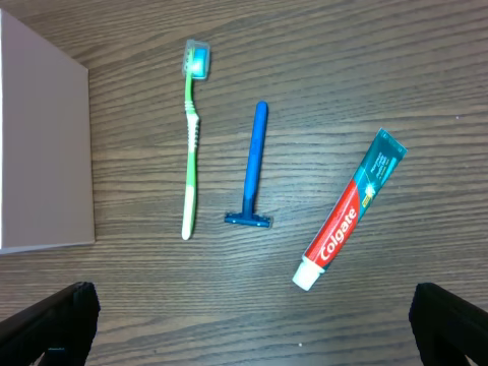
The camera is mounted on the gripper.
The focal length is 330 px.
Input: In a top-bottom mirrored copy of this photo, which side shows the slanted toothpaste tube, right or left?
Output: Right.
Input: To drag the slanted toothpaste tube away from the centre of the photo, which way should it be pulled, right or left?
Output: Right.
